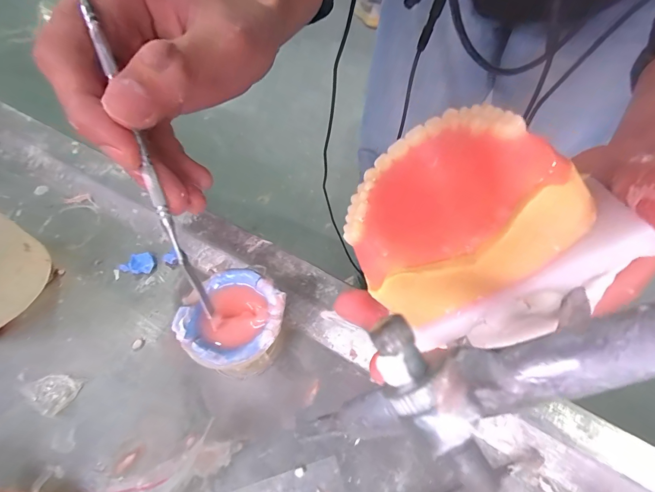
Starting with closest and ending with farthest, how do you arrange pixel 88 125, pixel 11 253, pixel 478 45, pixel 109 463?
pixel 88 125 → pixel 109 463 → pixel 11 253 → pixel 478 45

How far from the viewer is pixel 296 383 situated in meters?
0.169

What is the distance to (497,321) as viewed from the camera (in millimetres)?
91

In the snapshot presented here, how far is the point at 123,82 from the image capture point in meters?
0.129

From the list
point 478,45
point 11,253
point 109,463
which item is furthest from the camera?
point 478,45

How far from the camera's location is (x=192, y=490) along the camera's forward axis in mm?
146

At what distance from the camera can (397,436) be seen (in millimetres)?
156

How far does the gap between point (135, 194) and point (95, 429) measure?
14.2 centimetres

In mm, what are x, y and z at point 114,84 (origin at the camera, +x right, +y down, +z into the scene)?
(-80, -61, 129)

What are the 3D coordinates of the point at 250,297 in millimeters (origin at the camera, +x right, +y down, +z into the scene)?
(-37, 25, 164)

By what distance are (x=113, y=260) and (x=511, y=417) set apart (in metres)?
0.233

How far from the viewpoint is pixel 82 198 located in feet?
0.771

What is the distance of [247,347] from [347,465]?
0.069 metres

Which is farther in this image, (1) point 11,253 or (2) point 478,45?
(2) point 478,45

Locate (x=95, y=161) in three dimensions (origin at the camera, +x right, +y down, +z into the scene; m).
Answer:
(-0.167, -0.061, 0.246)

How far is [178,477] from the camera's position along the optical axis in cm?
14.8

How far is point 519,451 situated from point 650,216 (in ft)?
0.408

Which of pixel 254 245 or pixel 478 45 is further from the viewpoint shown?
pixel 478 45

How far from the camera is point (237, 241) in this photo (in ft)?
0.682

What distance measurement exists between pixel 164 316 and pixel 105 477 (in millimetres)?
74

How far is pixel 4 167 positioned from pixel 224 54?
22.6cm

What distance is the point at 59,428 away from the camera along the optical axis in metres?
0.160

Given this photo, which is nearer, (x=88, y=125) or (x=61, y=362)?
(x=88, y=125)
